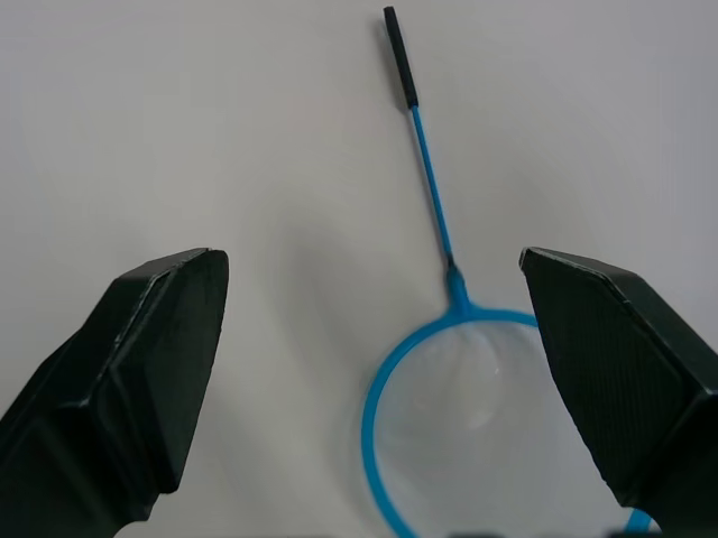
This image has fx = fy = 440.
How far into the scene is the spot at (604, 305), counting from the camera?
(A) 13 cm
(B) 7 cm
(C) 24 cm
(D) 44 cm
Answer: (B) 7 cm
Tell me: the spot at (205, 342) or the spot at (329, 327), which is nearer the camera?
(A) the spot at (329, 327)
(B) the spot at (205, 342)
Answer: (B) the spot at (205, 342)
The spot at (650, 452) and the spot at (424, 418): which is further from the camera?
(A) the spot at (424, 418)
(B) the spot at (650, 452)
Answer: (A) the spot at (424, 418)
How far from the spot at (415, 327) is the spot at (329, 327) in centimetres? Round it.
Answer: 3 cm
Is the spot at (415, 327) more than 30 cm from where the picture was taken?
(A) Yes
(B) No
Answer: (B) No
